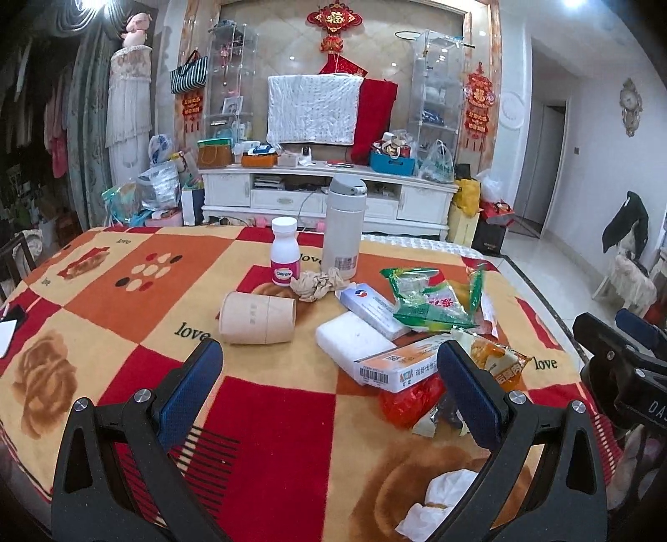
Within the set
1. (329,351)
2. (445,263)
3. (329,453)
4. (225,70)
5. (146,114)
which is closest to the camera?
(329,453)

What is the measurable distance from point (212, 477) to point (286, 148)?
2.17 meters

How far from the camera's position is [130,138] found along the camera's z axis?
5.043 ft

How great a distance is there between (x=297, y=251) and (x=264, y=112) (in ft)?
6.59

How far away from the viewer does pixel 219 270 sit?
1.454 ft

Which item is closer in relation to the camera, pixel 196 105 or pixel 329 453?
pixel 329 453

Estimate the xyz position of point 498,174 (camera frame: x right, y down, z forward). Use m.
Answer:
(1.545, -0.898, 1.859)

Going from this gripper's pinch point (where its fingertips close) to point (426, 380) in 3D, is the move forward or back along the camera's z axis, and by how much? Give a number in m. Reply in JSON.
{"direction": "forward", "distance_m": 0.085}

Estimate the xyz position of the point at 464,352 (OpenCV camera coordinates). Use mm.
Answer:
(56, 33, 93)

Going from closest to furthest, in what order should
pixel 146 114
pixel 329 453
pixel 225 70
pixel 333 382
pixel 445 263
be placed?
pixel 329 453
pixel 333 382
pixel 445 263
pixel 225 70
pixel 146 114

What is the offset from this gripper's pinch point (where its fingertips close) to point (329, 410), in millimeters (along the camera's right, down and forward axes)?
(0, 106, 105)

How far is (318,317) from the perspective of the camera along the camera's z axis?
358 millimetres

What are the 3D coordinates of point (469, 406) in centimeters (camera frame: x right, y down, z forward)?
(5.1, 4.9, 7.4)

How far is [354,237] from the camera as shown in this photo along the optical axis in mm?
418

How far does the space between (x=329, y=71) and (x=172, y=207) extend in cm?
172.4

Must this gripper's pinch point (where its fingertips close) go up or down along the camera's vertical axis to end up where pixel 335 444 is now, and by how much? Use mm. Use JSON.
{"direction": "down", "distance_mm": 127}

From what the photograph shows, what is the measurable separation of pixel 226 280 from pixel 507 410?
43.3cm

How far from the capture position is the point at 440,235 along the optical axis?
186.8cm

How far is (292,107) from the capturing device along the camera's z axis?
1.76 metres

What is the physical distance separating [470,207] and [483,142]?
2.290 feet

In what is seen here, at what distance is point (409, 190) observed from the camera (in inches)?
67.21

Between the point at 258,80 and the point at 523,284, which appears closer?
the point at 523,284

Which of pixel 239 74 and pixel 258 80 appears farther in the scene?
pixel 258 80

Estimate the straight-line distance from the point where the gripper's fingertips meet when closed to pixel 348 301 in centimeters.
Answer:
24.8

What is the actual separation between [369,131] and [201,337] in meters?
1.96

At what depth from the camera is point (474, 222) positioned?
172.8 cm

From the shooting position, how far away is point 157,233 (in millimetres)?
571
